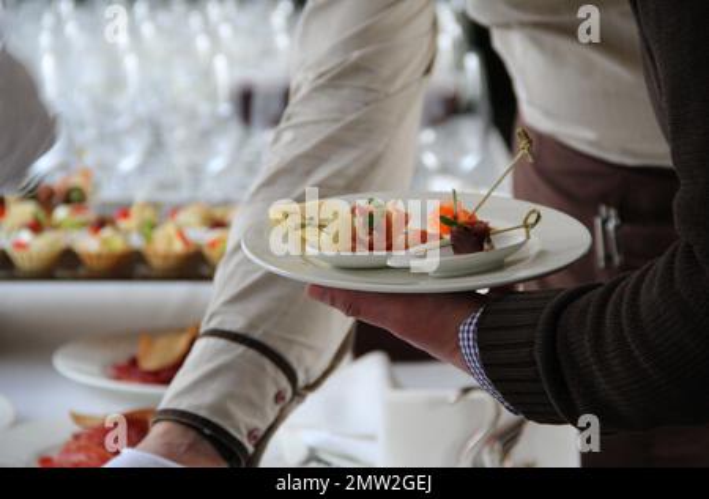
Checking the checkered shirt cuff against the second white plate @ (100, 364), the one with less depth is the checkered shirt cuff.
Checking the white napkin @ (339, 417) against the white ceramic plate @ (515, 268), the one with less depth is the white ceramic plate.
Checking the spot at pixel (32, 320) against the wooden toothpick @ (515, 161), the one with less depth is the wooden toothpick @ (515, 161).
